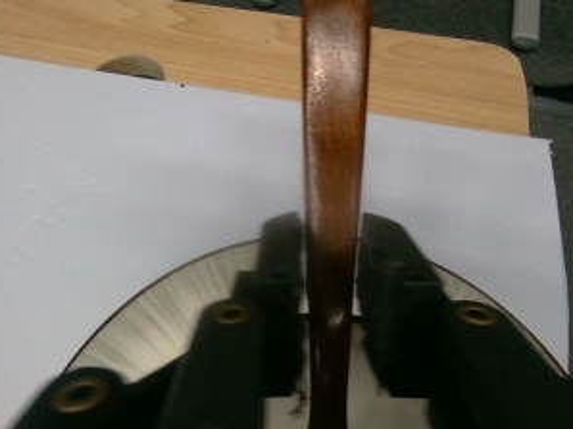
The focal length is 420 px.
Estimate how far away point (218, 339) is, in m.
0.07
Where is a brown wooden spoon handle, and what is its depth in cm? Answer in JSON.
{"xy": [331, 249], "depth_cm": 8.8}
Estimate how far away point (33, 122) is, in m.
0.23
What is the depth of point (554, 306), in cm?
17.9
